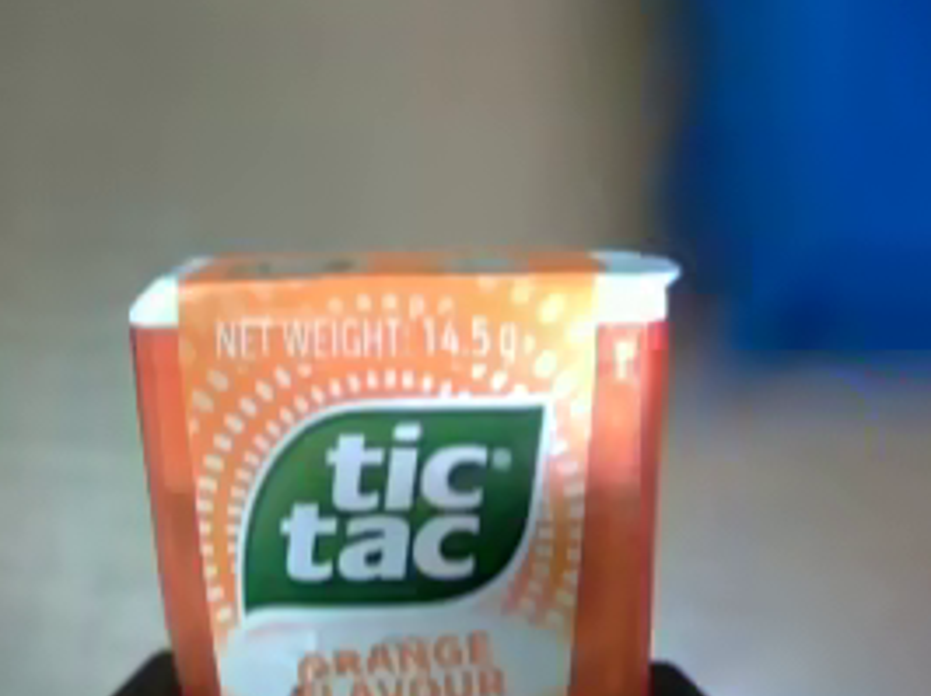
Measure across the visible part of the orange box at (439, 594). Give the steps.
Actual span: about 3.5 cm
Endpoints: (162, 594), (649, 594)
Span in pixels = 649 - 162 = 487 px
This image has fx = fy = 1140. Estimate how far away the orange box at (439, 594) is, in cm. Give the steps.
Depth = focal length * actual span / span in pixels = 1140 * 3.5 / 487 = 8.2 cm
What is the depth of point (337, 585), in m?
0.079
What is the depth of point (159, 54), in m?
0.273
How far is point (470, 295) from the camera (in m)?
0.075
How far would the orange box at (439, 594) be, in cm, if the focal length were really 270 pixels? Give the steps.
Depth = focal length * actual span / span in pixels = 270 * 3.5 / 487 = 1.9 cm
